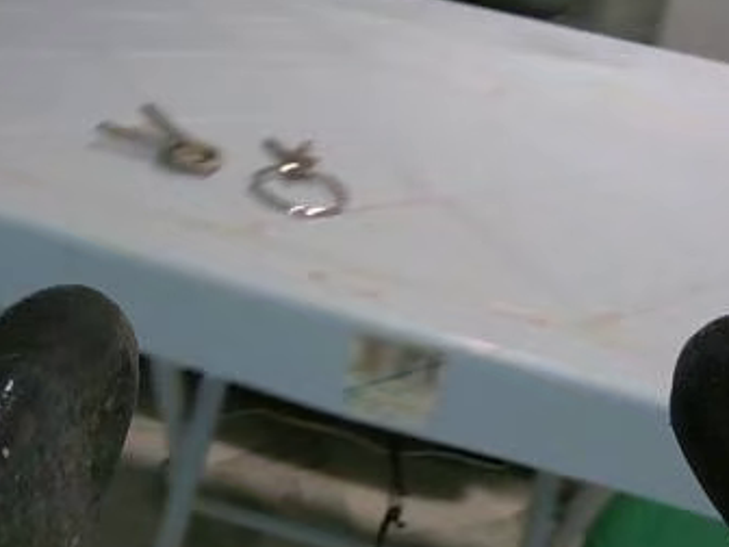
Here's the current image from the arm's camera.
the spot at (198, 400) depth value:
830 millimeters
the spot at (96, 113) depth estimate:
478 millimeters
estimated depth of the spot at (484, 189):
497 millimeters
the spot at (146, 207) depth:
391 millimeters
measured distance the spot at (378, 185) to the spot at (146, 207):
134 millimeters
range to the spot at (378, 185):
472 millimeters
